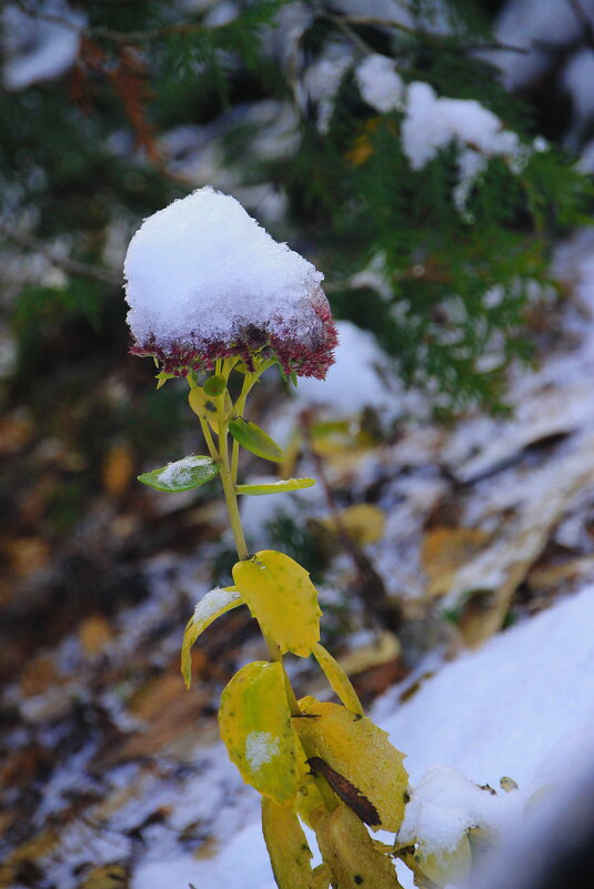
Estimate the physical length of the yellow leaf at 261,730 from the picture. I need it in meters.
0.063 metres
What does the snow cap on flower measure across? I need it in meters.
0.101 metres
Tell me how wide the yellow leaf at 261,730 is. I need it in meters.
0.031 metres
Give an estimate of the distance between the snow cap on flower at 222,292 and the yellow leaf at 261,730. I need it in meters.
0.193 metres
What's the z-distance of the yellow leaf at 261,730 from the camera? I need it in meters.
0.459 metres
